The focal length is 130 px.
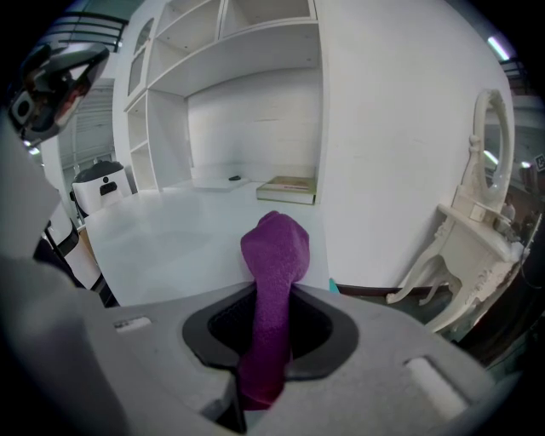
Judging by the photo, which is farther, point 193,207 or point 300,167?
point 300,167

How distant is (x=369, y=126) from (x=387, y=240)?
0.57 metres

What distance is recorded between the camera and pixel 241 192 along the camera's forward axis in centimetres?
42.8

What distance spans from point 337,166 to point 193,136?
0.75m

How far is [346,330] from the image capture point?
1.66 inches

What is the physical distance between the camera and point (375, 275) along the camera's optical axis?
0.67 metres

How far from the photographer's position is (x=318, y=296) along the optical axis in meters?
0.07

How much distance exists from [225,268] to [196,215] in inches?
7.29

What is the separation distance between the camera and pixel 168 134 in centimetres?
45.6

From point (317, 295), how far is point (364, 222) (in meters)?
0.63

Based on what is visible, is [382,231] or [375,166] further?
[382,231]

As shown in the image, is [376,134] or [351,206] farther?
[351,206]

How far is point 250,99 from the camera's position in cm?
43.9

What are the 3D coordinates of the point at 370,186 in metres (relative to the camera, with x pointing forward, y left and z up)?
(0.478, -0.419, 0.141)

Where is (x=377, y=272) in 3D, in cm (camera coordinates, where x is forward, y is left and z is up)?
(66.0, -65.9, -34.9)

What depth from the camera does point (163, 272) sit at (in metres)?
0.13

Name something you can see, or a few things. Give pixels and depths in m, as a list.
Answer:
- cloth [274, 251]: 0.100 m

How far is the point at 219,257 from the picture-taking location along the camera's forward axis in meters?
0.16
